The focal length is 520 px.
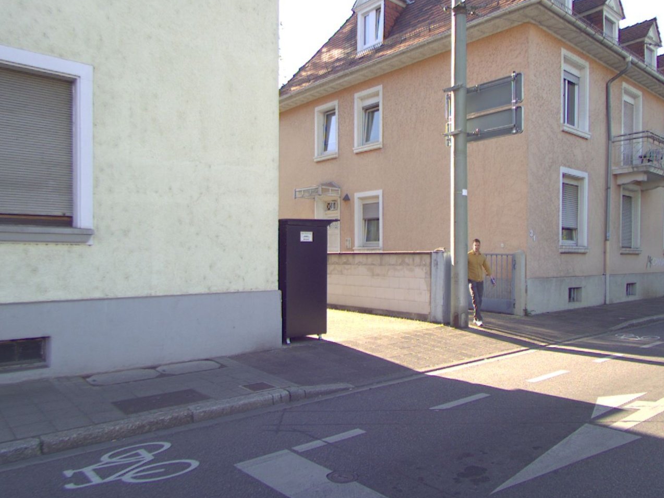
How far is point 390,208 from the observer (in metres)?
16.6

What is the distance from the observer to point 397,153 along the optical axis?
645 inches

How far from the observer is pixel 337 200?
19.1 meters

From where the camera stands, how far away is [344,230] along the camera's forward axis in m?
18.3

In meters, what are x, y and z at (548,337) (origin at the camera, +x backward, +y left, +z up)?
(-9.83, -4.13, -1.62)

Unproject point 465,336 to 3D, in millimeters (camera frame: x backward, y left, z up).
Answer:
(-9404, -2431, -1534)

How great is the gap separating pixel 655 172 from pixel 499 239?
289 inches

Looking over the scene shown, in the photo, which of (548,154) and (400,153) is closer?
(548,154)

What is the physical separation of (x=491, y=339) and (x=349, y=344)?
2811mm

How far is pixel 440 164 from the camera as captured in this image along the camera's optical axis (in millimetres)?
15163

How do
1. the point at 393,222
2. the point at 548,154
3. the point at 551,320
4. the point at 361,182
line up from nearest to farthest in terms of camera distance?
the point at 551,320 < the point at 548,154 < the point at 393,222 < the point at 361,182

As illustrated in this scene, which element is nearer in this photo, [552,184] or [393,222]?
[552,184]

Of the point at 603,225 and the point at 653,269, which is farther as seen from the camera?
the point at 653,269

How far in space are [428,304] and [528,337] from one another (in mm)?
2171

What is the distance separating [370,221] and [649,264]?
10.0 m

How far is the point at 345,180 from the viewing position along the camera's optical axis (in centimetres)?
1829

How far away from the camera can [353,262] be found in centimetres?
1289

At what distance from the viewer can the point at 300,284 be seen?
836cm

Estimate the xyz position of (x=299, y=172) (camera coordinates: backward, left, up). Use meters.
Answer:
(-20.36, 1.28, 2.87)

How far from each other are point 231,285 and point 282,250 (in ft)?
3.85

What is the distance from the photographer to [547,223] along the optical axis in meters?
13.7

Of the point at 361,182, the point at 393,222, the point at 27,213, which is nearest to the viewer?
the point at 27,213

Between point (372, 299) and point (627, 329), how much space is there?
216 inches
